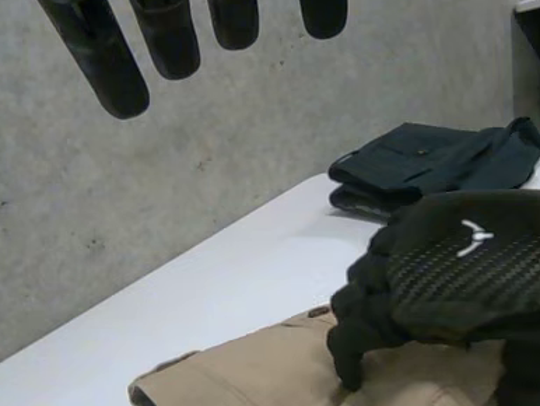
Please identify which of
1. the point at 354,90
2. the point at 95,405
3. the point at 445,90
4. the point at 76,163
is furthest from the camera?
the point at 445,90

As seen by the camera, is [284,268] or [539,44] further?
[539,44]

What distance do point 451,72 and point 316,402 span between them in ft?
4.05

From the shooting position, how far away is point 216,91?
891mm

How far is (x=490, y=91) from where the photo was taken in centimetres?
150.3

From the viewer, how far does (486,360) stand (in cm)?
25.9

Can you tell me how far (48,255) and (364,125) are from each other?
66.6cm

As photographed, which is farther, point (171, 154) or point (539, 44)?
point (539, 44)

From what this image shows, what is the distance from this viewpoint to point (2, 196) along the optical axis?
688mm

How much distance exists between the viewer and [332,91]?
41.97 inches

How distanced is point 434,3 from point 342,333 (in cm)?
121.7

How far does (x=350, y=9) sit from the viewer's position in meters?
1.10

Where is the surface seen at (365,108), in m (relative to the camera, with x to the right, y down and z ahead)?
(0.200, -0.195, 1.135)

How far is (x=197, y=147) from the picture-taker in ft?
2.84

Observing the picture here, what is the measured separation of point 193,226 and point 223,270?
0.17 m

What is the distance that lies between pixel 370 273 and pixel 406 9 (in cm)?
108.8

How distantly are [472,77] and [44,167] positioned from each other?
1123 millimetres

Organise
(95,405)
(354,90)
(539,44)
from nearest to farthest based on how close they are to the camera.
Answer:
(95,405), (354,90), (539,44)

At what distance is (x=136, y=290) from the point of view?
2.489 feet

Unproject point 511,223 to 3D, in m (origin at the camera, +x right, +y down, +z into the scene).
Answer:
(0.114, 0.009, 0.248)

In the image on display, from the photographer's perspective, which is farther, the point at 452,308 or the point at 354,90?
the point at 354,90

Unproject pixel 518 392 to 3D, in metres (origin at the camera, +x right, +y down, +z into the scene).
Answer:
(0.116, 0.089, 0.241)

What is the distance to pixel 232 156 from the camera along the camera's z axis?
0.91 meters
